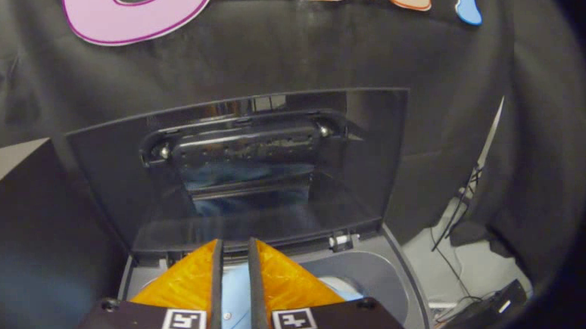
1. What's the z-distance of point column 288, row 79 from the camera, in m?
0.38 meters.
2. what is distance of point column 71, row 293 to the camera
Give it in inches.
5 inches.
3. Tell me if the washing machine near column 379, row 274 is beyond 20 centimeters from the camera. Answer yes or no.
Yes.
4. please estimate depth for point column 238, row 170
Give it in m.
0.22 meters.
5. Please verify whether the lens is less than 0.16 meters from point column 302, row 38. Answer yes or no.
No.
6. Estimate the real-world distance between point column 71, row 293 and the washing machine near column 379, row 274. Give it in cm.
37 centimeters.
